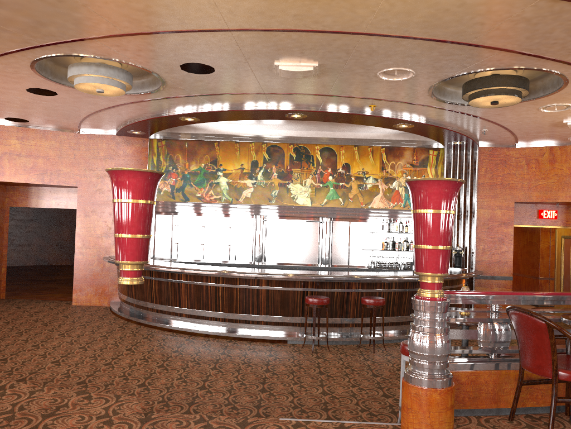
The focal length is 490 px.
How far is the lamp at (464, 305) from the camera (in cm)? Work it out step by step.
Edge pixels: (467, 285), (462, 316)
Actual size: about 29.4 cm
Apparent size = sqrt((467 - 462)^2 + (316 - 285)^2) = 31 px
Distance from the camera = focal length * actual size / apparent size = 490 * 29.4 / 31 = 464.7 cm
